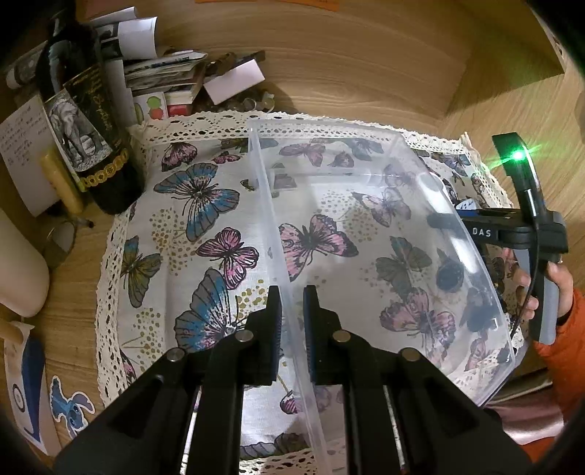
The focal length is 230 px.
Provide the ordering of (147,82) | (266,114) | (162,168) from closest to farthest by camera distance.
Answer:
1. (147,82)
2. (162,168)
3. (266,114)

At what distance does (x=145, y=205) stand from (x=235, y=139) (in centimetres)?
13.4

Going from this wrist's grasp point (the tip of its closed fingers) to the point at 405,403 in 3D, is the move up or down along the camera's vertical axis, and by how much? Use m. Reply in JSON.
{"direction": "down", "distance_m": 0.018}

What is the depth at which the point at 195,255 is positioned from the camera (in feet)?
0.59

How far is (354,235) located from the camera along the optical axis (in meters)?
0.22

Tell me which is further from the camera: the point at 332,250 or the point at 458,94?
the point at 458,94

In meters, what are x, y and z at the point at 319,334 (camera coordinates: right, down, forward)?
(0.010, 0.038, 0.081)

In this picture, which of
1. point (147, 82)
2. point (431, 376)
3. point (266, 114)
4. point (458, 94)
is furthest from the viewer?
point (458, 94)

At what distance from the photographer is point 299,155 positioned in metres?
0.23

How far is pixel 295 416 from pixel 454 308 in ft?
0.60

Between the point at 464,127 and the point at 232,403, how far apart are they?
1.881ft

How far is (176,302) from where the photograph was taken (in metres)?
0.15

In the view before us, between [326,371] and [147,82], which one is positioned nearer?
[326,371]

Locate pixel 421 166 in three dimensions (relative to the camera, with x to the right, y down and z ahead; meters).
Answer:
(0.127, -0.069, 0.187)

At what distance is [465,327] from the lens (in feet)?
0.55

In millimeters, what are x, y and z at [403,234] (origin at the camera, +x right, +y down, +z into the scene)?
(123, -2, 226)

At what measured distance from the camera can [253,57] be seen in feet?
0.71

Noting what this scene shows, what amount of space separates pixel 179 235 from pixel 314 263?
12.6 centimetres

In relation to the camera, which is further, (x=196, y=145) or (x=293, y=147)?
(x=196, y=145)

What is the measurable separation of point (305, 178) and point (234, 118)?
114mm

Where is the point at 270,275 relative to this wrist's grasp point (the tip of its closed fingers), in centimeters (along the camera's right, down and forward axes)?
(-1.8, -0.3, 5.1)

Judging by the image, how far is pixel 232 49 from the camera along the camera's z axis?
236 millimetres

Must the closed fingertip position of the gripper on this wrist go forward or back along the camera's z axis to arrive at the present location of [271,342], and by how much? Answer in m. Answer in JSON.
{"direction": "back", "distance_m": 0.053}

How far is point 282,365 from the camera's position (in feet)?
0.47

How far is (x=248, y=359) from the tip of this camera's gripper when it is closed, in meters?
0.06

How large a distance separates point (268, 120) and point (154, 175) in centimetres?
15.4

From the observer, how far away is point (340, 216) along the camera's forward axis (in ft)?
0.75
